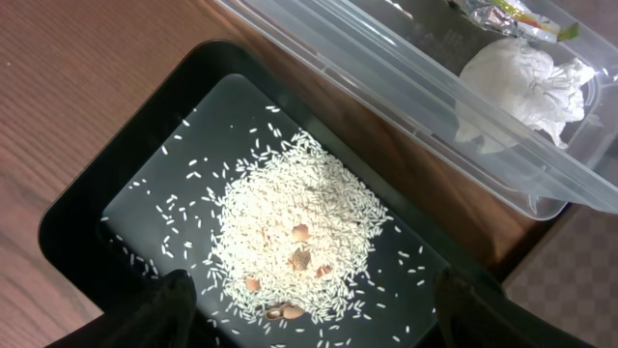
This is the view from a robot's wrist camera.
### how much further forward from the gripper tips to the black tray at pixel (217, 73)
17.3cm

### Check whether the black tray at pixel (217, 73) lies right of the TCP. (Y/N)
N

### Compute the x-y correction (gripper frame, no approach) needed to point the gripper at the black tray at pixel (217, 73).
7.0cm to the left; 3.7cm up

